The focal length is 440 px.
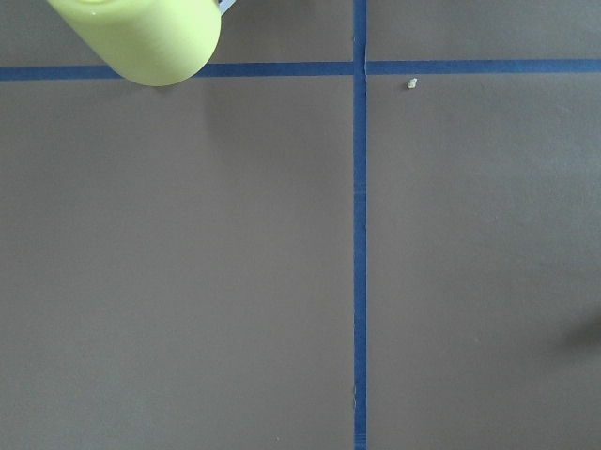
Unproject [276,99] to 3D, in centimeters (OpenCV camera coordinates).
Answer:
(-1.8, -9.6, 32.9)

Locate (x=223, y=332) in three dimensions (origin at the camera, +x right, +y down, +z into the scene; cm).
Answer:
(-6.2, 8.3, 34.7)

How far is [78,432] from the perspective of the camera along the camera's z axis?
1.165ft

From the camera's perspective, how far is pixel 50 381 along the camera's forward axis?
351mm

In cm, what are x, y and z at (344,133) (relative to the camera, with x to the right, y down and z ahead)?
(3.3, -7.1, 33.1)

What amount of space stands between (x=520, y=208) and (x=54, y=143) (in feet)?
1.182

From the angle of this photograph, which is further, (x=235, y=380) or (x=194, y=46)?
(x=235, y=380)

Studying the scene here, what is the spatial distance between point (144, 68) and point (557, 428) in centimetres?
40.3

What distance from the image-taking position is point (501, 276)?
0.343m

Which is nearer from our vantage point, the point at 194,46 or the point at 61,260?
the point at 194,46

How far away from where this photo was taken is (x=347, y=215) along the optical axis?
337mm

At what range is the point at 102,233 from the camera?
339mm

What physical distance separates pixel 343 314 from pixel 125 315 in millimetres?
172

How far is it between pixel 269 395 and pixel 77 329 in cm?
16.1

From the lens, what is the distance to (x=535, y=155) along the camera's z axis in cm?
33.3

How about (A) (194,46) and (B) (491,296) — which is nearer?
(A) (194,46)

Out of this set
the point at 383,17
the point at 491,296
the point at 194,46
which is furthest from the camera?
the point at 491,296

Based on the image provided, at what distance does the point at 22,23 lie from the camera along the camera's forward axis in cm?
32.2

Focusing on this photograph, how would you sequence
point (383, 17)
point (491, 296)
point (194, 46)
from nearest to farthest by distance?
1. point (194, 46)
2. point (383, 17)
3. point (491, 296)

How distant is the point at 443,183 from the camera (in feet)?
1.100

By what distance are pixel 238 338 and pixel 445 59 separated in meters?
0.267

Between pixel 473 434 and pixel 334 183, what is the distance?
23.5 cm

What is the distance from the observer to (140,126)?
0.330 m
